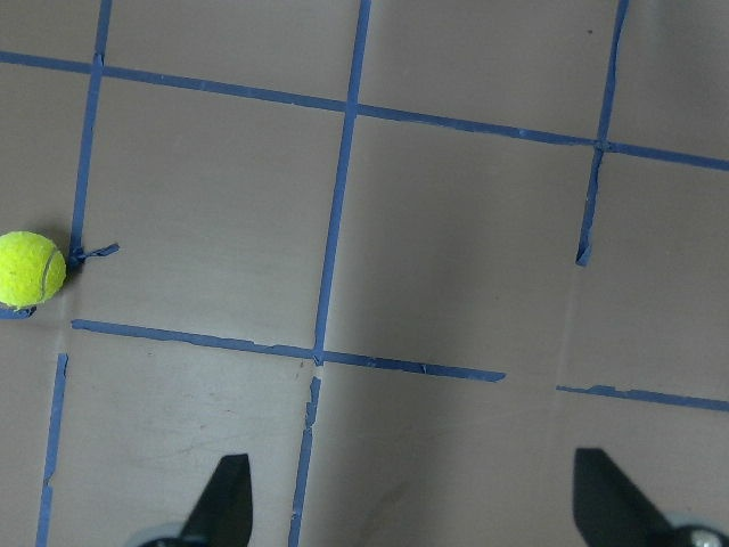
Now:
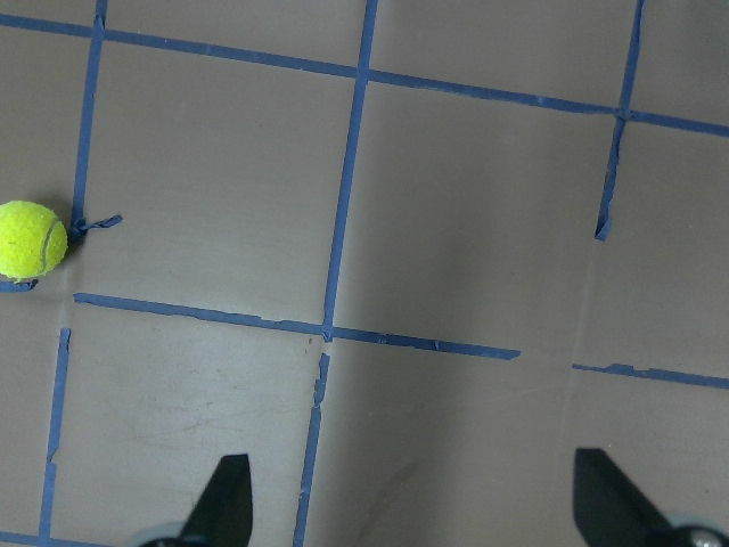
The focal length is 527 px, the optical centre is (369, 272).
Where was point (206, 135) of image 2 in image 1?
[201, 166]
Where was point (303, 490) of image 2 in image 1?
[295, 511]
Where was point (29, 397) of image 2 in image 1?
[26, 421]
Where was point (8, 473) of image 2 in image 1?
[5, 497]
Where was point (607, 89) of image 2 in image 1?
[586, 122]
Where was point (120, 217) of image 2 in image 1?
[117, 245]
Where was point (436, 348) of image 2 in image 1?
[424, 371]
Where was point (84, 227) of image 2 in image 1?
[82, 256]
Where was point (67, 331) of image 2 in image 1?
[65, 356]
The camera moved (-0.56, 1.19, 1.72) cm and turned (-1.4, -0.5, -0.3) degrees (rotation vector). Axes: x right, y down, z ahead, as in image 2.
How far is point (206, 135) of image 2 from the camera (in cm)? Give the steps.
Same point in image 1: (201, 166)
Lens distortion: small
Corrected for the turn = (201, 166) rotated by (1.4, 0.5, 0.3) degrees = (206, 152)
Disparity in y = 152 − 135 = 17 px
Pixels from centre = 152 − 272 = -120 px
Depth = (focal length × move down − pixels from centre × move ahead) ÷ disparity = (527 × 1.19 − (-120) × 1.72) ÷ 17 = (627.13 − (-206.4)) ÷ 17 = 833.53 ÷ 17 = 49.0 cm
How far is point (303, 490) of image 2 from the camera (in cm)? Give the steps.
Same point in image 1: (295, 511)
Lens distortion: small
Corrected for the turn = (295, 511) rotated by (1.4, 0.5, 0.3) degrees = (299, 495)
Disparity in y = 495 − 490 = 5 px, too small to triangulate
Depth ≈ 50.8 cm
